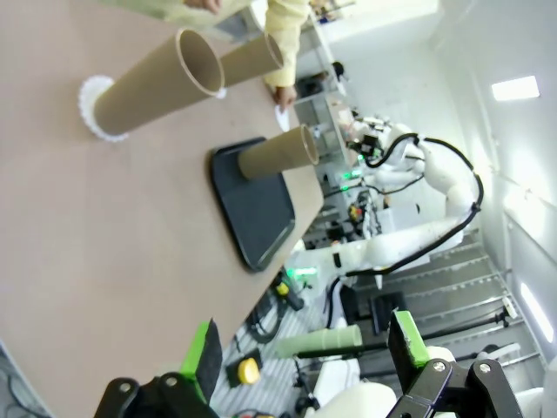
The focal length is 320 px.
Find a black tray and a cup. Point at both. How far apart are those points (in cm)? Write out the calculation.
Black tray: pixel (256, 206), depth ≈ 71.0 cm
Cup: pixel (292, 150), depth ≈ 62.0 cm
Offset across the image ≈ 13.6 cm
Depth offset = 71.0 − 62.0 = 9.0 cm
Distance = √(offset across the image² + depth offset²) = √(13.6² + 9.0²) = 16.3 cm
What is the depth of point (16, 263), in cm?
22.3
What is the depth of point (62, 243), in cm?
27.8
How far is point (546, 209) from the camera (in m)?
2.703
